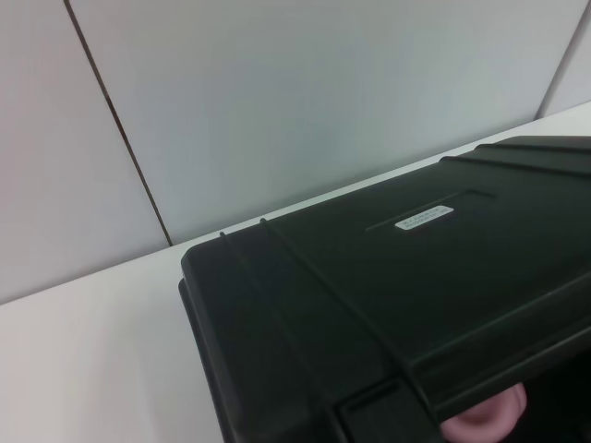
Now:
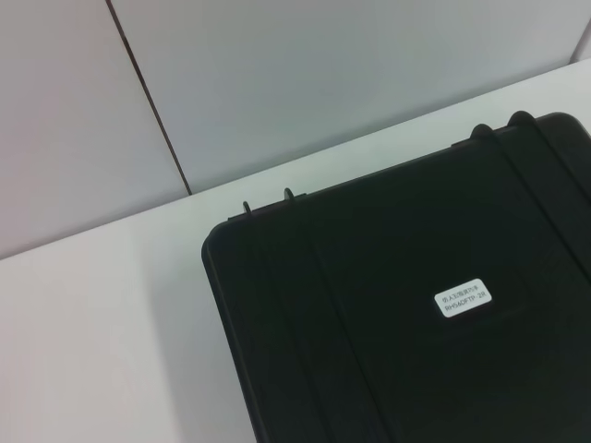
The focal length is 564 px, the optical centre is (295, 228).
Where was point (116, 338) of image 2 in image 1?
[92, 394]
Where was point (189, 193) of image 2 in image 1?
[170, 244]
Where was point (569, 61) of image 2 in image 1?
[534, 117]
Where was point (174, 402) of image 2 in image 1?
out of view
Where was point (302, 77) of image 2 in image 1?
[280, 133]
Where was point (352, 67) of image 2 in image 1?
[328, 123]
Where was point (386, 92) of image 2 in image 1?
[361, 146]
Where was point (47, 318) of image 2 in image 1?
[22, 374]
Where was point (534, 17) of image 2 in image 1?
[500, 76]
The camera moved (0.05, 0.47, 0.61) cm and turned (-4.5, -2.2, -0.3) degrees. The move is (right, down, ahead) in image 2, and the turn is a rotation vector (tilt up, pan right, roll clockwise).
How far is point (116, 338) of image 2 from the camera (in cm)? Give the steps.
Match in image 1: (92, 394)
Lens distortion: small
Without the rotation = (92, 394) rotated by (4.5, 2.2, 0.3) degrees = (119, 344)
Disparity in y = 344 - 338 = 6 px, too small to triangulate
Depth by eye: about 36.9 cm
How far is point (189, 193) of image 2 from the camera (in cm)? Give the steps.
Match in image 1: (170, 244)
Lens distortion: small
Without the rotation = (170, 244) rotated by (4.5, 2.2, 0.3) degrees = (192, 199)
Disparity in y = 199 - 193 = 6 px, too small to triangulate
Depth by eye: about 45.1 cm
